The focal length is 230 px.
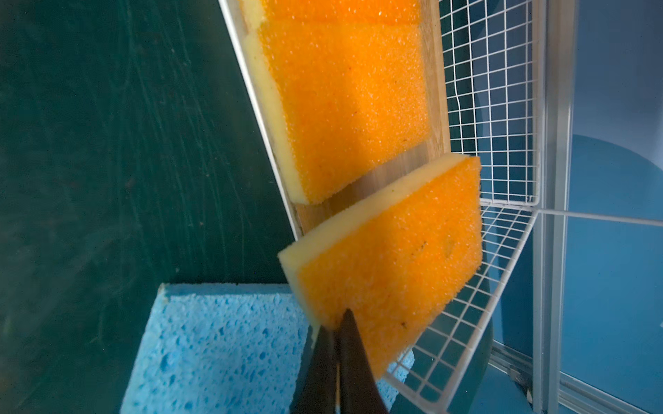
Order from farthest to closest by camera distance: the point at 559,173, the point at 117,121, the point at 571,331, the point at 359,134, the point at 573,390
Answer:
the point at 573,390, the point at 571,331, the point at 559,173, the point at 359,134, the point at 117,121

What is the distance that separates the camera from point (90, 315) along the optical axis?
0.289 feet

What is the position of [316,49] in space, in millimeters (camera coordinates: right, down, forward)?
(-6, -63, 96)

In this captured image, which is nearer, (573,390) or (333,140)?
(333,140)

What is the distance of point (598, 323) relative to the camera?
1.051 ft

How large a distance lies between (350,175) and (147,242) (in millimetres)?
90

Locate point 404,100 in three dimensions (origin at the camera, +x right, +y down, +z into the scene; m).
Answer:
(0.045, -0.061, 0.139)

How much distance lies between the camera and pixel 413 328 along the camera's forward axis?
0.391 feet

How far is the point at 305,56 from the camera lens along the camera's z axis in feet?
0.31

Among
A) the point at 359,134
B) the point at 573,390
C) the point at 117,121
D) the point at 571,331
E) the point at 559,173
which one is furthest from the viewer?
the point at 573,390

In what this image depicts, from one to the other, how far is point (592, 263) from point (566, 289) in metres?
0.05

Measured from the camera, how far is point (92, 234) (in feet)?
0.28

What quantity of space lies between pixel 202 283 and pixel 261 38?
100mm

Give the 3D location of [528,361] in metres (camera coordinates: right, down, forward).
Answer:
(0.329, 0.240, 0.406)

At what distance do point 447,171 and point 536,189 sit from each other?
0.469ft

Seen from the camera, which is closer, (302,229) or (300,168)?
(300,168)

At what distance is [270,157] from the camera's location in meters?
0.12

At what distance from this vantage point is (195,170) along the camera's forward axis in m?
0.10

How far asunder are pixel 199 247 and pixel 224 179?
31 millimetres

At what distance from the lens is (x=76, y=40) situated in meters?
0.07

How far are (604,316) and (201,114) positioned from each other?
49.4 centimetres

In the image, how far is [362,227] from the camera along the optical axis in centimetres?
9.3
